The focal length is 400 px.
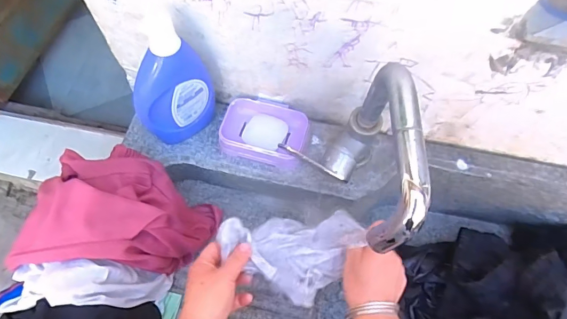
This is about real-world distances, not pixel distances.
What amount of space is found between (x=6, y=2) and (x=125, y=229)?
1.25m

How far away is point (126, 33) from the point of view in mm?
532

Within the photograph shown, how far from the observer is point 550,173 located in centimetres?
58.7

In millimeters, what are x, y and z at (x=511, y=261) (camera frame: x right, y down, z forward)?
(337, 152, 606)

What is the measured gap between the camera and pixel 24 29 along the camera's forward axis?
1416mm

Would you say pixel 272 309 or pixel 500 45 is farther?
pixel 272 309

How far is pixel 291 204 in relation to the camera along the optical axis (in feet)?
2.04

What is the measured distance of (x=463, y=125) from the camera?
1.846 ft

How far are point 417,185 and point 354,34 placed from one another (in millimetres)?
215

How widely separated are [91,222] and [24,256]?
80 mm

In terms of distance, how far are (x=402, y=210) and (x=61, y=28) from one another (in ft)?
5.79

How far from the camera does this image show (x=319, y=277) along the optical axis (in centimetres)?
50.1

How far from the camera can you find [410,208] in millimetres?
316

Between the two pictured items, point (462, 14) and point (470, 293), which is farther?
point (470, 293)

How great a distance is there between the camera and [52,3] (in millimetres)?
1549

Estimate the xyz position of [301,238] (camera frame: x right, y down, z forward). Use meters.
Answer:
(0.022, 0.100, 0.503)

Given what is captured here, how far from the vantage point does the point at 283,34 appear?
482mm

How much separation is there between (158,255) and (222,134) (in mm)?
185

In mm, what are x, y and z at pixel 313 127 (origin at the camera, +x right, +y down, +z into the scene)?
(46, -48, 616)

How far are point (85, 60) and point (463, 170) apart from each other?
1.54m

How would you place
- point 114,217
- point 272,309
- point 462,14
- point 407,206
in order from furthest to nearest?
point 272,309 > point 114,217 > point 462,14 > point 407,206

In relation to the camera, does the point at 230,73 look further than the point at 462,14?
Yes

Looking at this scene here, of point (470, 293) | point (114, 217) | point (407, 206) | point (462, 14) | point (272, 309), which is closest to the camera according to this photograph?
point (407, 206)
